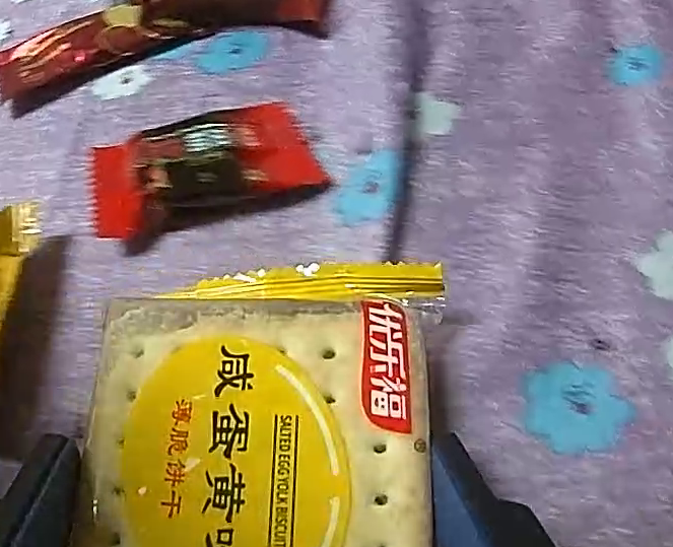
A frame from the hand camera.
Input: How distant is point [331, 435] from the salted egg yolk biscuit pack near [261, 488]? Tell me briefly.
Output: approx 0.015 meters
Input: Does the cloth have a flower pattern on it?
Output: Yes, it does.
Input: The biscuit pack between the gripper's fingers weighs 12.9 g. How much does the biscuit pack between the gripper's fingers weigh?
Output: 12.9 g
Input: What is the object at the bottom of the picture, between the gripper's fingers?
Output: It is a clear-wrapped pack of salted egg yolk biscuits.
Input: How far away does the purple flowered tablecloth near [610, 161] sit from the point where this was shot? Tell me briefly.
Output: Roughly 0.172 meters.
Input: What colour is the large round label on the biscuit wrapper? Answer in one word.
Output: Yellow
